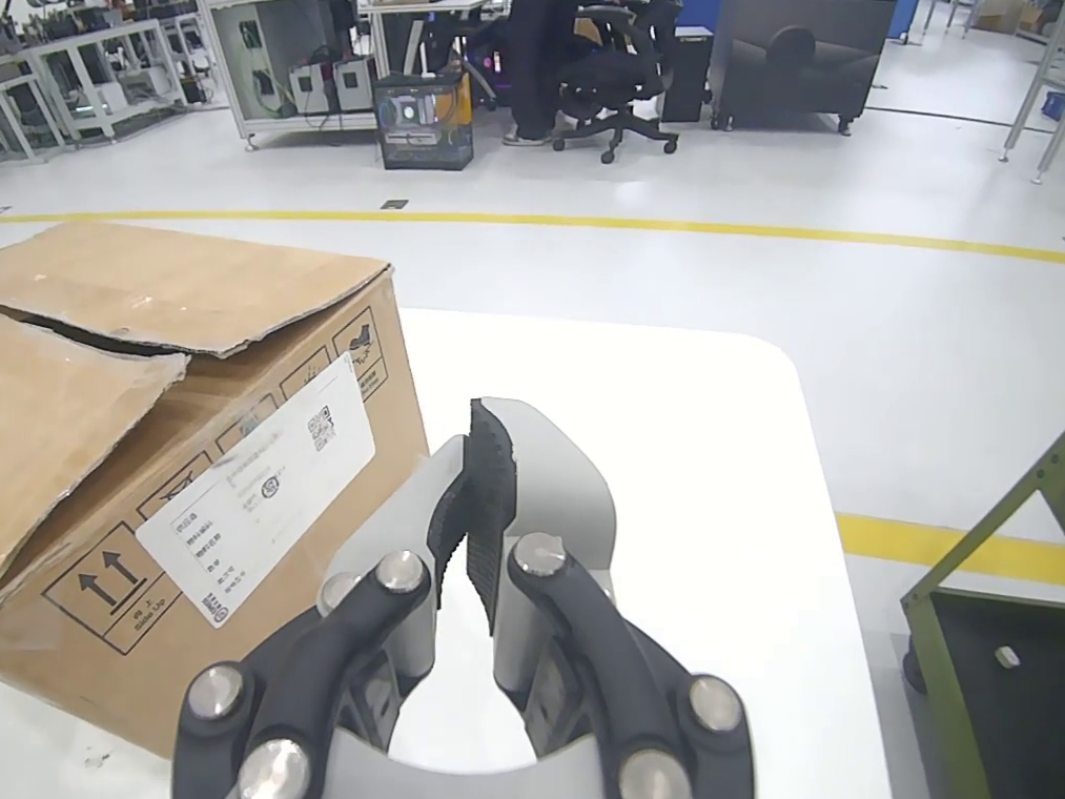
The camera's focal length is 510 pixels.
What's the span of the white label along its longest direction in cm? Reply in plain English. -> Along its longest axis, the white label measures 12 centimetres.
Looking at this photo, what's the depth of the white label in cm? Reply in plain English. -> The white label lies at roughly 23 centimetres from the camera.
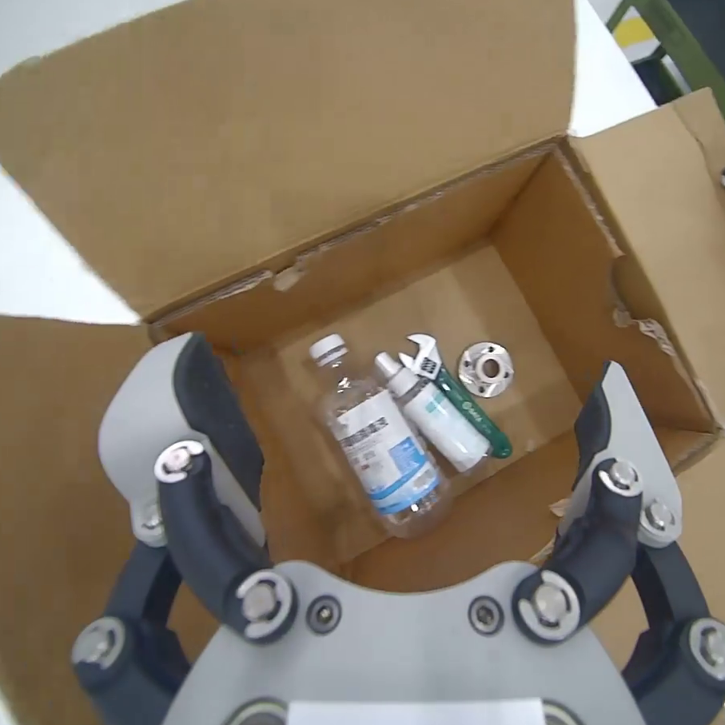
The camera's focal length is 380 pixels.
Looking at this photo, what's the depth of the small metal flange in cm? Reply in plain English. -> The small metal flange lies at roughly 39 centimetres from the camera.
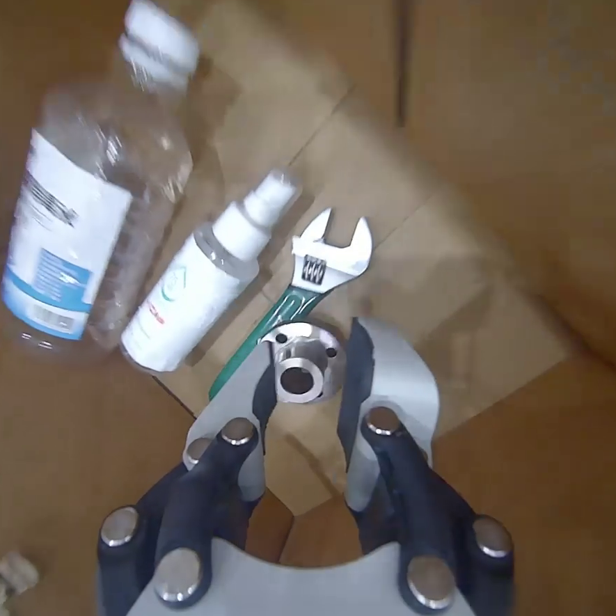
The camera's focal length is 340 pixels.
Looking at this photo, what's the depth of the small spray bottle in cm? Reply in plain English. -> The small spray bottle lies at roughly 17 centimetres from the camera.
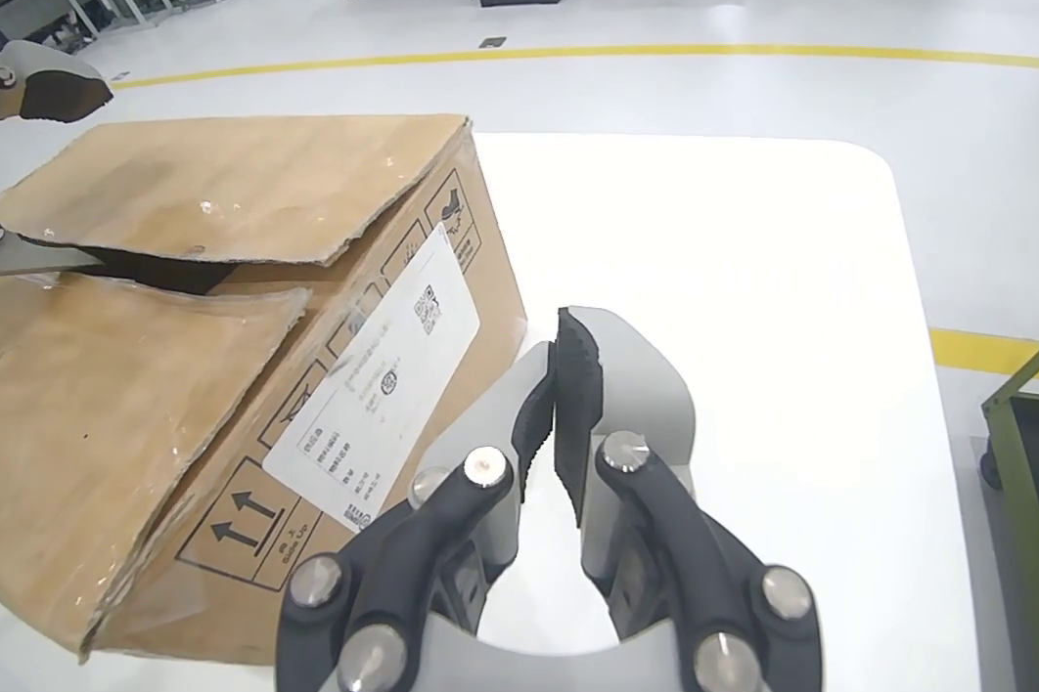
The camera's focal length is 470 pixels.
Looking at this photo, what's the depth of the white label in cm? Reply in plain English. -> The white label lies at roughly 20 centimetres from the camera.
